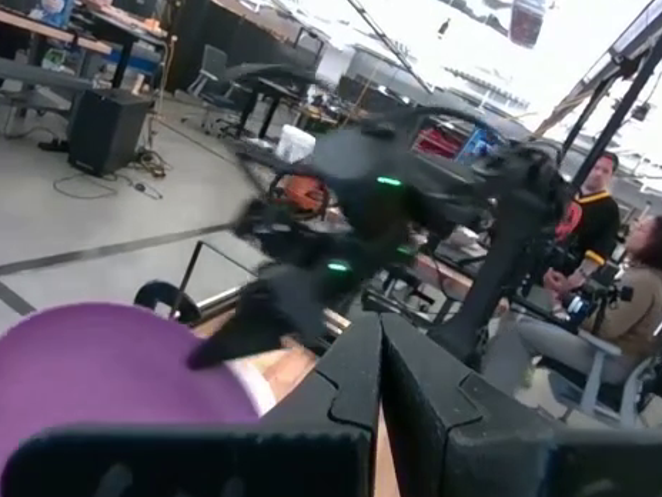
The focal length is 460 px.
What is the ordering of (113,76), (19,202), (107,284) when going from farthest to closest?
(113,76) > (19,202) > (107,284)

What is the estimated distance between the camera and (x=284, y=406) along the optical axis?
6.3 centimetres

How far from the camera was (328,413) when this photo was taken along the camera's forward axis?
0.199ft

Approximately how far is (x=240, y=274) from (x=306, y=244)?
103.99 inches

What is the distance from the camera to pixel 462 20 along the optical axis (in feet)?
15.064

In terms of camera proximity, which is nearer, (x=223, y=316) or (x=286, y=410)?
(x=286, y=410)

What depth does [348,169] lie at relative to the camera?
12.80 inches

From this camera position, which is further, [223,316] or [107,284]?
[107,284]

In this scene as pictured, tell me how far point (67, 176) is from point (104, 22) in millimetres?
1294

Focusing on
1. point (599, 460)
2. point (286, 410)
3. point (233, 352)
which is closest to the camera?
point (599, 460)

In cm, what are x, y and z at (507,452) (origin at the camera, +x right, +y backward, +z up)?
(1.7, -4.4, -2.0)

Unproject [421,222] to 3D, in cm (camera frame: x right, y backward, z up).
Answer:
(7.6, -38.5, 2.2)

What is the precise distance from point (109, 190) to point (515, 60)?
3886 mm

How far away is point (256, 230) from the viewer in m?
0.359

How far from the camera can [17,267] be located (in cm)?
209.4

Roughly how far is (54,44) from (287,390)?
3.664 m

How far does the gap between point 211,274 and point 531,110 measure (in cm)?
361.3

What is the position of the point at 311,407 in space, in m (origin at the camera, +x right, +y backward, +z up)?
(-0.003, -0.062, -0.021)

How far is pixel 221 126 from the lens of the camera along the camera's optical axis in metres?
5.610

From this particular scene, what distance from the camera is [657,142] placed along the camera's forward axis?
4212 millimetres

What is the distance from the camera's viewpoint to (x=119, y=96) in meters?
3.324

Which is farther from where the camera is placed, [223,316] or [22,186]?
[22,186]

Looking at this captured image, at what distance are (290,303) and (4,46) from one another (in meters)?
3.668
